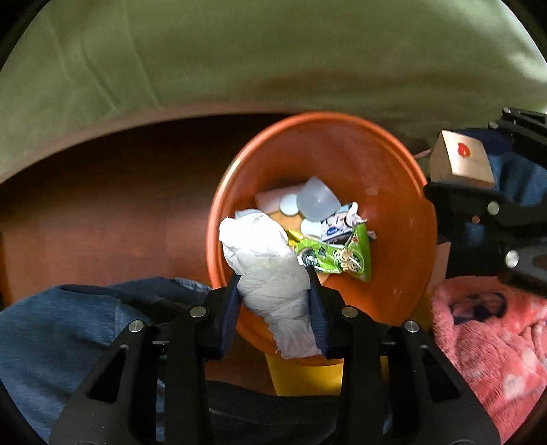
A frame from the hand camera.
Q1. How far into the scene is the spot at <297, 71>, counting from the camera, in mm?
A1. 132mm

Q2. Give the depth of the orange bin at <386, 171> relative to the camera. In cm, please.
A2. 21.6cm

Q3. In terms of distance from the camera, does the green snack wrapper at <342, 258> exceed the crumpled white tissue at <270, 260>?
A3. Yes

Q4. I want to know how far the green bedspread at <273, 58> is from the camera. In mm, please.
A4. 118mm

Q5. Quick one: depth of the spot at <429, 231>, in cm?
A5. 18.9cm

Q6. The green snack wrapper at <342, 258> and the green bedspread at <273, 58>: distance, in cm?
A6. 23.4cm

